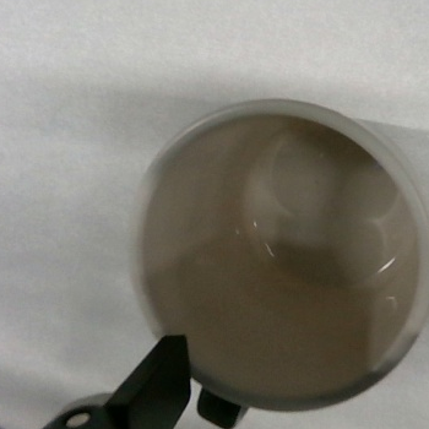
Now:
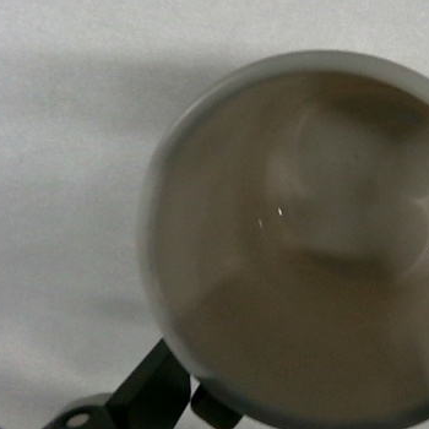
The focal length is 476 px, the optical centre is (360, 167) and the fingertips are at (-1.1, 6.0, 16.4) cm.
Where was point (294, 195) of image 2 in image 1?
[268, 210]
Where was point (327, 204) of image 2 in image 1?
[296, 218]
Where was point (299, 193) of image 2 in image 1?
[272, 208]
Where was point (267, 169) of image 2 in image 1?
[245, 189]
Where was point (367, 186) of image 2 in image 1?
[330, 205]
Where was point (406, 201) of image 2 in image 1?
[363, 220]
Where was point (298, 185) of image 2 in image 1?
[271, 202]
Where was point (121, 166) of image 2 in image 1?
[109, 185]
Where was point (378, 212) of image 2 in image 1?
[339, 227]
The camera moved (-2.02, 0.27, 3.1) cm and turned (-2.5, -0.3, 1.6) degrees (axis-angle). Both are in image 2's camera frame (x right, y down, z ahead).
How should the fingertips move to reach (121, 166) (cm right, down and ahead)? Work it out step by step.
In image 1: (109, 185)
Lens distortion: small
Corrected for the turn = (109, 185) rotated by (2.5, 0.3, -1.6) degrees = (113, 171)
Disparity in x = 113 - 121 = -8 px, too small to triangulate
Estimated depth ≈ 20.4 cm
Right of the camera = (x - centre x) * depth / focal length = (121 - 360) * 20.4 / 476 = -10.2 cm
Down from the camera = (y - centre y) * depth / focal length = (166 - 167) * 20.4 / 476 = 0.0 cm
Offset = (right, down, depth) - fingertips = (-10.2, 0.0, 20.4) - (-1.1, 6.0, 16.4) = (-9.1, -6.0, 4.0) cm
Between the fingers? no
